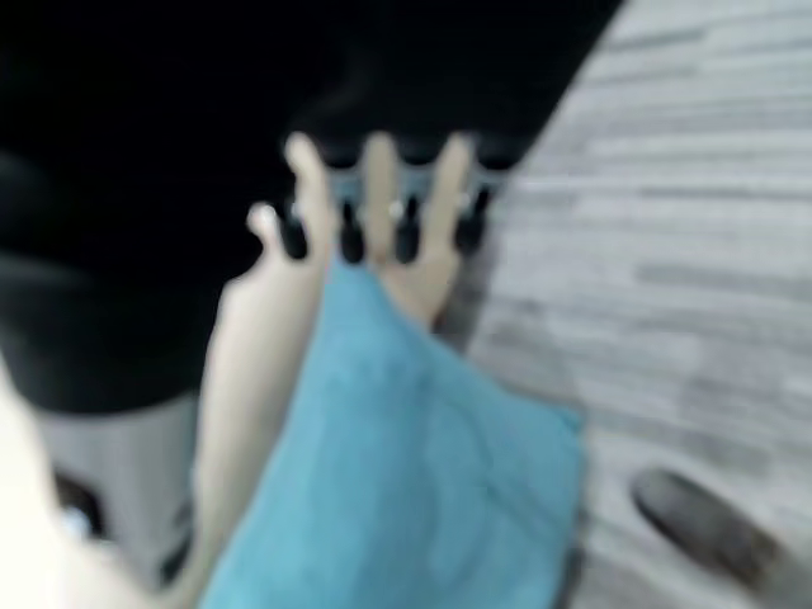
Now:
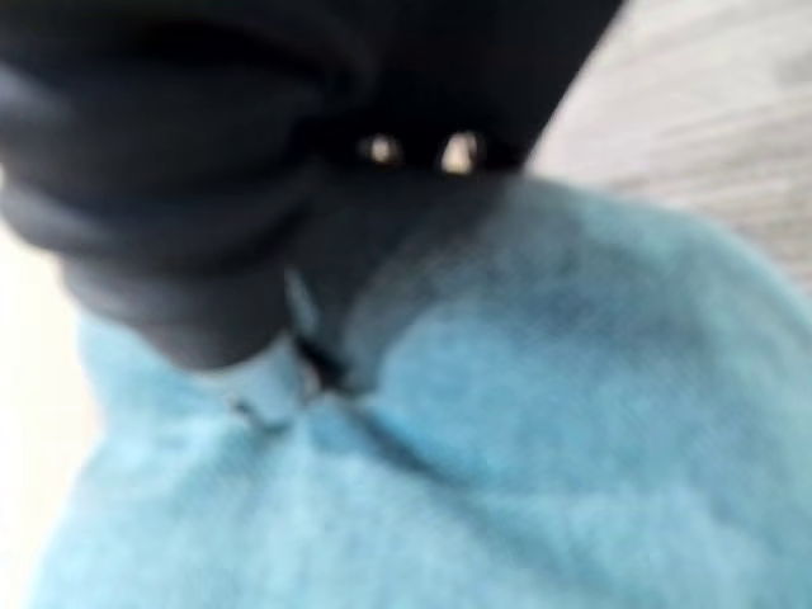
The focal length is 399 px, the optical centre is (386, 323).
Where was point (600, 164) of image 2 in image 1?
[527, 284]
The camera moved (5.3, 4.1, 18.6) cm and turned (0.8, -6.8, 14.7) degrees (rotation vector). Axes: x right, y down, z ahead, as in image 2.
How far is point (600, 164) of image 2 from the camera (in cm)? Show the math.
Same point in image 1: (527, 284)
Lens distortion: small
Without the rotation = (527, 284) rotated by (-0.8, 6.8, -14.7) degrees = (567, 245)
Shift in y = 245 - 164 = 81 px
Pixels from centre = 245 - 323 = -78 px
Depth = (focal length * move down - pixels from centre * move ahead) / shift = (399 * 4.1 - (-78) * 18.6) / 81 = (1635.9 - (-1450.8)) / 81 = 3086.7 / 81 = 38.1 cm
